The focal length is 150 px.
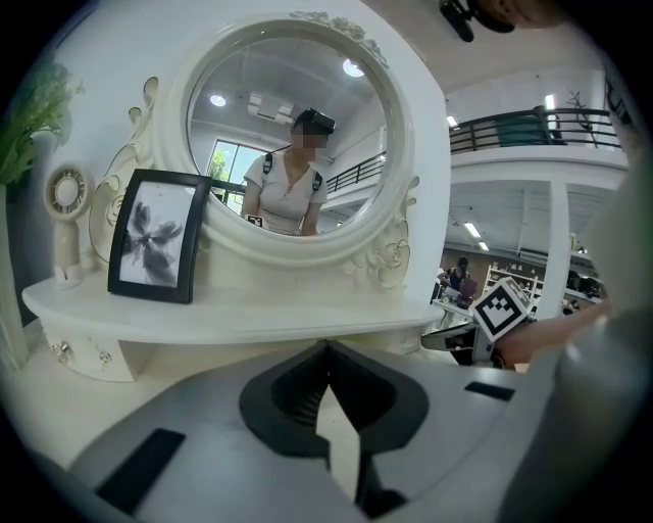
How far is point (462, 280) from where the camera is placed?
1.934m

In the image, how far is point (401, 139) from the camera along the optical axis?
0.309 meters

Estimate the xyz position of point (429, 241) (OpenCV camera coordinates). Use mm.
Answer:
(384, -80, 503)

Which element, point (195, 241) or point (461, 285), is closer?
point (195, 241)

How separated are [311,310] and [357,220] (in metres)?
0.190

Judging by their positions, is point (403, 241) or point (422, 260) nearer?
point (403, 241)

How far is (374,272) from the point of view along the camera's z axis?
34.2 cm

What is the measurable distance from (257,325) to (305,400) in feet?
0.330

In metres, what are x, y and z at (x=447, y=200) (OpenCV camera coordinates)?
(0.545, -0.279, 0.553)

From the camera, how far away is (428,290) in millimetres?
572

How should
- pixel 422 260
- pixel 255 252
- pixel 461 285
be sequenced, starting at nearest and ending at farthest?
pixel 255 252, pixel 422 260, pixel 461 285

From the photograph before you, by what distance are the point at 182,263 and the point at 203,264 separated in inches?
2.31

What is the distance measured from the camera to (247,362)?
72 millimetres

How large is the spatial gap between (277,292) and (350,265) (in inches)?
5.98

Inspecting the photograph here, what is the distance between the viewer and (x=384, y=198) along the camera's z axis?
1.018 ft

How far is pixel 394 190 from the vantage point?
1.022ft

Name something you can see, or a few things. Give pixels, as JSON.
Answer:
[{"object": "small white fan", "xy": [66, 194]}]

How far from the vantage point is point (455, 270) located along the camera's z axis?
1.992 metres
